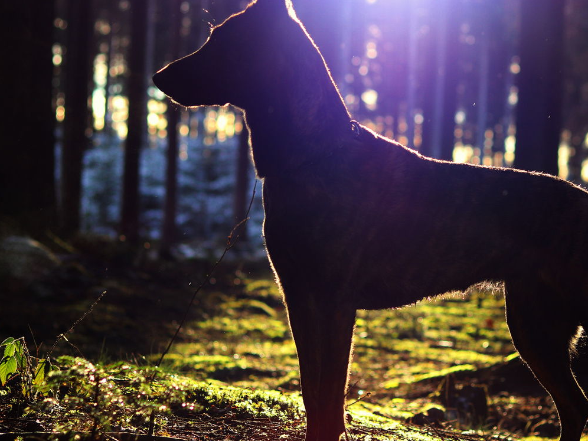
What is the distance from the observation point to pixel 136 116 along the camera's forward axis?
51.2 feet

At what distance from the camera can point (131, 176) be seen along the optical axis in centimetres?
1678

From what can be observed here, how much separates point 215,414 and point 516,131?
913cm

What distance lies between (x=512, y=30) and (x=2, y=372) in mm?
35153

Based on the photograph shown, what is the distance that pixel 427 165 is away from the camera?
3.91 metres

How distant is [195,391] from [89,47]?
15.9 meters

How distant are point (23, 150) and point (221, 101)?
22.2 ft

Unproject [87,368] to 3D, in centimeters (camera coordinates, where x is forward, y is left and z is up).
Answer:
(376, 116, -83)

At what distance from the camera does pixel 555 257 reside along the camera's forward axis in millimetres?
3845

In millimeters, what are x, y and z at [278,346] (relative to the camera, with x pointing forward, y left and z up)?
(9097, 207, -1775)

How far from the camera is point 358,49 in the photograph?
3998 centimetres

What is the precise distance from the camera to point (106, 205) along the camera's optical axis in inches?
1250

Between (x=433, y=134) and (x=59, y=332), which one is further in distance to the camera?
(x=433, y=134)

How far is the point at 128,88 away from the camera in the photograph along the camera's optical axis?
1614cm

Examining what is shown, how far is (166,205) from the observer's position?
2181cm

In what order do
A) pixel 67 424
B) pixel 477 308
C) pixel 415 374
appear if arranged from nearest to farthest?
pixel 67 424 → pixel 415 374 → pixel 477 308

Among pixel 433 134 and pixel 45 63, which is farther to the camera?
pixel 433 134

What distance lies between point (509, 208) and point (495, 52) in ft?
118

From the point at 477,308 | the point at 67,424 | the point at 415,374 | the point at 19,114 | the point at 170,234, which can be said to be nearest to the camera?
the point at 67,424

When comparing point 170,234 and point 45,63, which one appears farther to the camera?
point 170,234

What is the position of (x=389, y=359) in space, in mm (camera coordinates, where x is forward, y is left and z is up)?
(8818, -1339, -1944)

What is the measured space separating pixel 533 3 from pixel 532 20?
33cm

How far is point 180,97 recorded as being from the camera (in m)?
4.10
